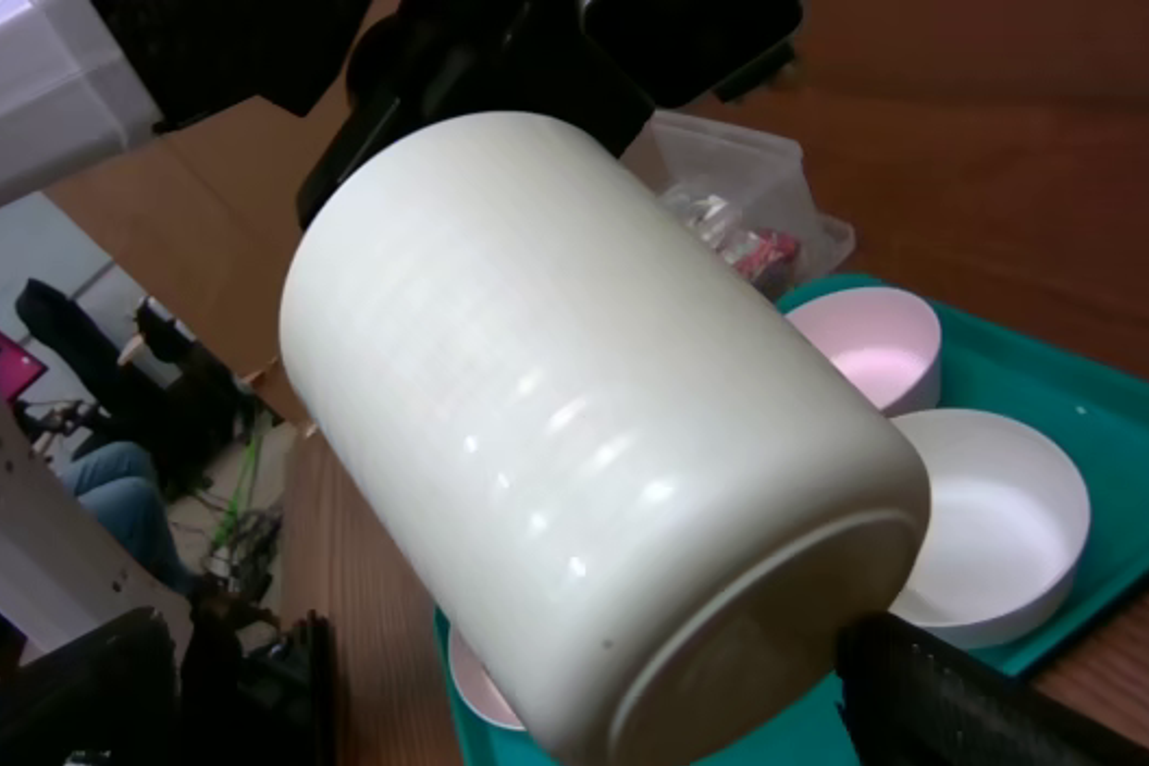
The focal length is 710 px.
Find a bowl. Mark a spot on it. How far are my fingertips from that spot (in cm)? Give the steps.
Where the fingertips would meet: pixel (508, 647), depth ≈ 9.5 cm
Bowl: pixel (986, 588), depth ≈ 31.0 cm
Ahead = object depth − fingertip depth = 31.0 − 9.5 = 21.5 cm
Right of the fingertips ≈ 21.1 cm
Down from the fingertips ≈ 5.4 cm
Total distance = √(ahead² + right² + down²) = √(21.5² + 21.1² + 5.4²) = 30.6 cm
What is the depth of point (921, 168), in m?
0.597
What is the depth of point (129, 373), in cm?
295.8
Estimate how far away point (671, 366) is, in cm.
8.2
